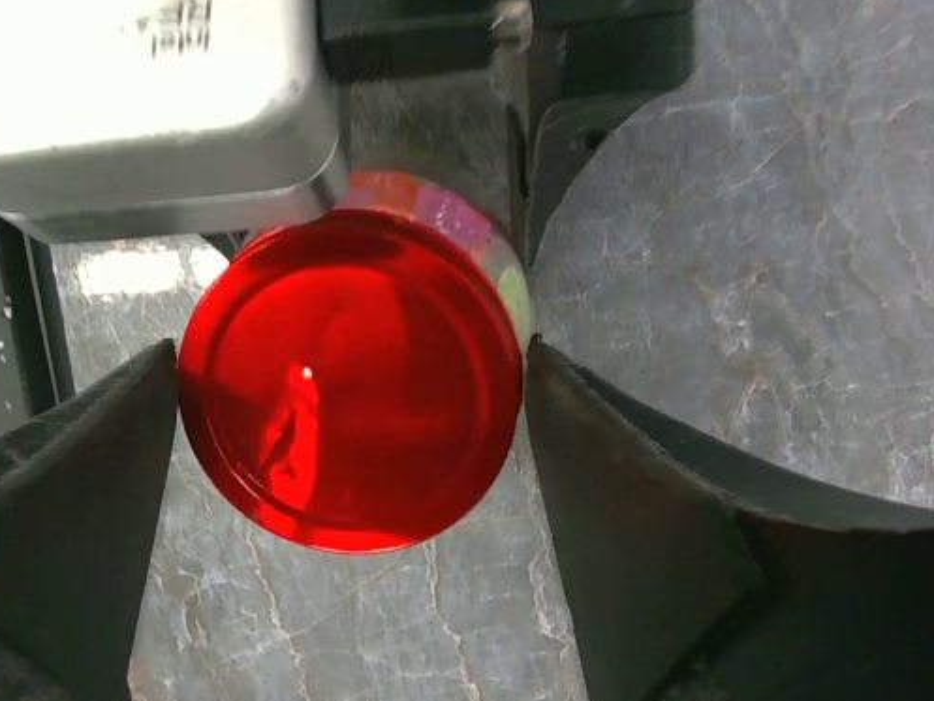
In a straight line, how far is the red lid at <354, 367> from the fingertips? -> 0.018 meters.
